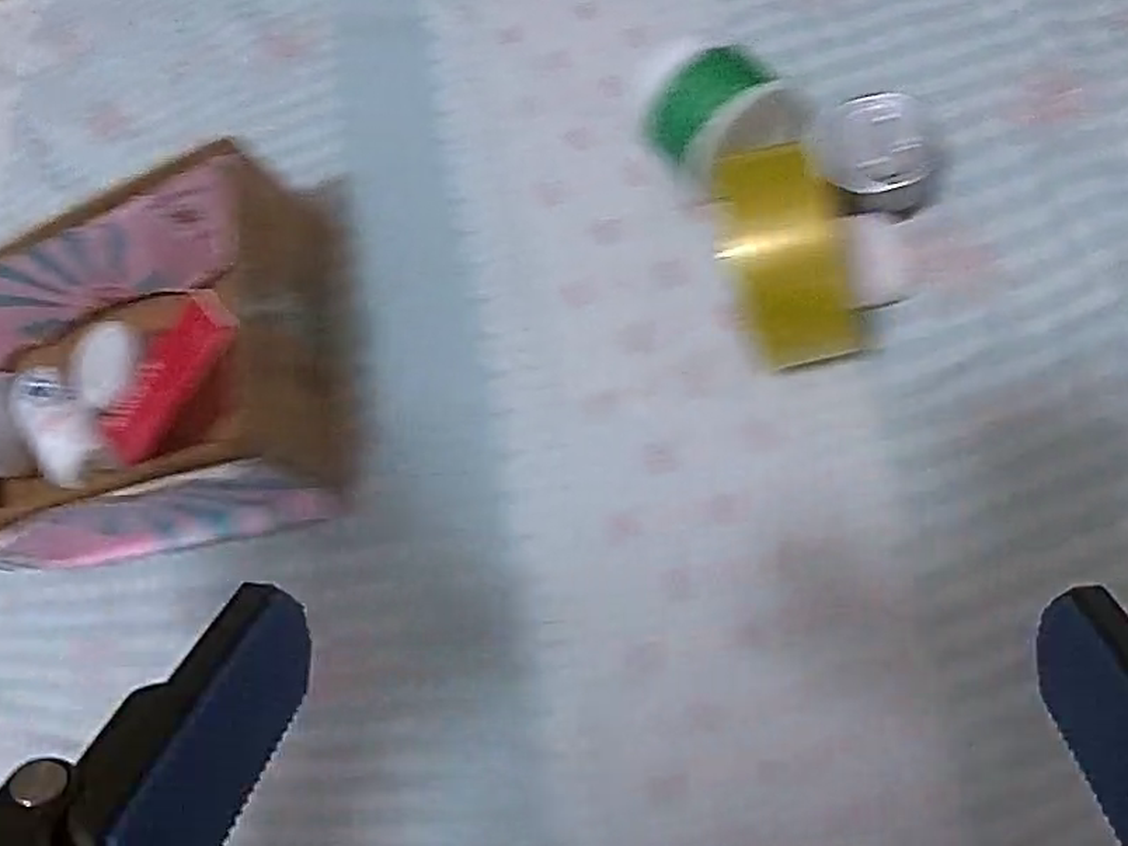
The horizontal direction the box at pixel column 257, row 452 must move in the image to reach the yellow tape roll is right.
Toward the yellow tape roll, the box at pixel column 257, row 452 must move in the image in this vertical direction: up.
